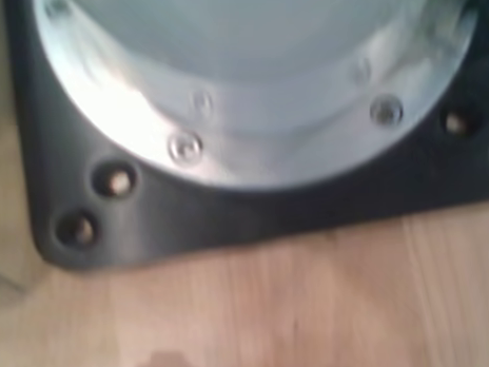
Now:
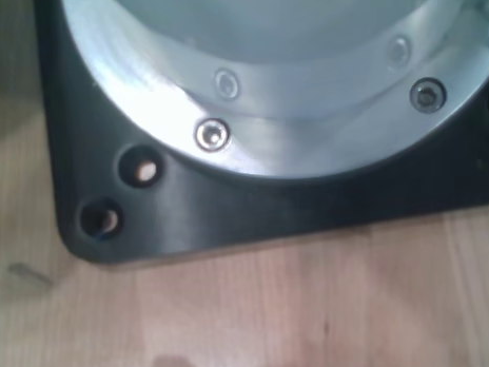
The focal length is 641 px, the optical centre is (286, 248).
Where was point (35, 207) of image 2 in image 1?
[8, 217]
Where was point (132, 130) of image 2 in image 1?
[105, 144]
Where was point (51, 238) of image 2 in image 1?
[24, 247]
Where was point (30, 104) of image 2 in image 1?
[2, 118]
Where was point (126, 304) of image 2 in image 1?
[101, 309]
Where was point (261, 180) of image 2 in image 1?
[233, 191]
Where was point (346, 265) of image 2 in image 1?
[312, 266]
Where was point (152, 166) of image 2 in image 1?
[125, 178]
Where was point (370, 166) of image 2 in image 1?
[334, 172]
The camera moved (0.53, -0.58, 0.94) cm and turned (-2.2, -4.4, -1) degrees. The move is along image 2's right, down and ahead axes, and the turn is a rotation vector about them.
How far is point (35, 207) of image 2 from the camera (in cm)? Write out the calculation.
Same point in image 1: (8, 217)
Lens distortion: small
Without the rotation = (8, 217) rotated by (2.2, 4.4, 1) degrees = (65, 189)
Disparity in x = 65 - 35 = 30 px
Pixels from centre = 65 - 286 = -221 px
Depth = (focal length * move right - pixels from centre * move ahead) / disparity = (641 * 0.53 - (-221) * 0.94) / 30 = (339.73 - (-207.74)) / 30 = 547.47 / 30 = 18.2 cm
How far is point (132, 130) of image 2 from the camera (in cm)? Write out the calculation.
Same point in image 1: (105, 144)
Lens distortion: small
Without the rotation = (105, 144) rotated by (2.2, 4.4, 1) degrees = (158, 118)
Disparity in x = 158 - 132 = 26 px
Pixels from centre = 158 - 286 = -128 px
Depth = (focal length * move right - pixels from centre * move ahead) / disparity = (641 * 0.53 - (-128) * 0.94) / 26 = (339.73 - (-120.32)) / 26 = 460.05 / 26 = 17.7 cm
